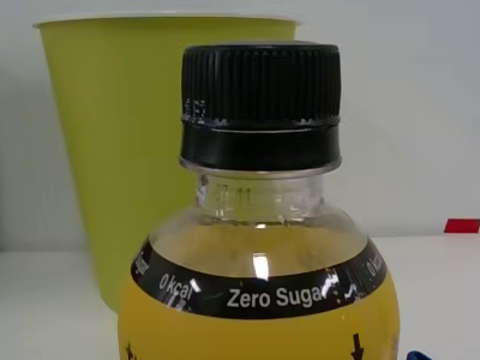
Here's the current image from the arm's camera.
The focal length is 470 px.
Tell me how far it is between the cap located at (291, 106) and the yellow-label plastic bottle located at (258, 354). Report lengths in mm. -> about 42 mm
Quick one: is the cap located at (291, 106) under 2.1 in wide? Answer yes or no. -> yes
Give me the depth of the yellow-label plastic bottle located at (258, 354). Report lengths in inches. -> about 3.1 in
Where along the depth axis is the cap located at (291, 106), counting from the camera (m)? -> about 0.079 m
